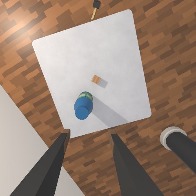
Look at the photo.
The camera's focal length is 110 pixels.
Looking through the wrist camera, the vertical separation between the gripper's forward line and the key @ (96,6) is 0.26 m up.
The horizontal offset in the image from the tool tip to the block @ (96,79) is 0.02 m to the right.
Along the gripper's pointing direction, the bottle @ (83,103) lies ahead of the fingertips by 0.13 m.
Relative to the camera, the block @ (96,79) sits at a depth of 0.36 m.
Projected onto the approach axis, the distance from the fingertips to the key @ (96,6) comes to 0.26 m.
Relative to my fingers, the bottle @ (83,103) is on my left.
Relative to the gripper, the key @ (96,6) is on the right.
